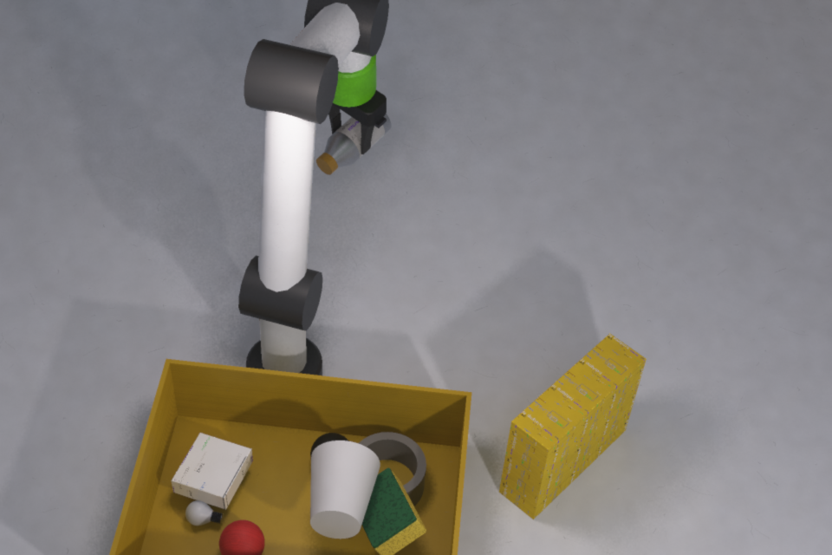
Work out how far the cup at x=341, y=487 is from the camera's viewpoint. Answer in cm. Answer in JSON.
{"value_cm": 155}
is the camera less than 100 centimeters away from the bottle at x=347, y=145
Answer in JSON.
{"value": false}
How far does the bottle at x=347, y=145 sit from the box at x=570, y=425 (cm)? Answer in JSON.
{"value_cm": 53}
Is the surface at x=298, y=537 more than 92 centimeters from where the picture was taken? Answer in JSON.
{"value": true}
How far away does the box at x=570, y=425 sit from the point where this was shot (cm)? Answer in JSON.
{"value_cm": 160}
